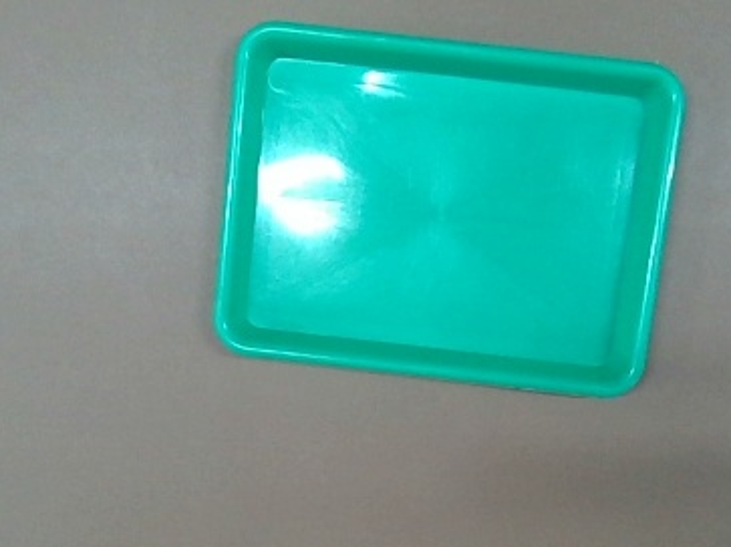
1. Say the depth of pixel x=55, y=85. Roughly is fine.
64 cm.
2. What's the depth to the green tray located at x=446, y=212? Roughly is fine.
Roughly 62 cm.
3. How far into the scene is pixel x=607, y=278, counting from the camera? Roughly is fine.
About 62 cm from the camera.
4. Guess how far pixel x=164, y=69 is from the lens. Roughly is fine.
Roughly 63 cm from the viewpoint.
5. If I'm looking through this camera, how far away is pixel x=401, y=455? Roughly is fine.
63 cm or so.
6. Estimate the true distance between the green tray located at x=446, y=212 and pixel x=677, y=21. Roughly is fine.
About 23 cm, straight-line.
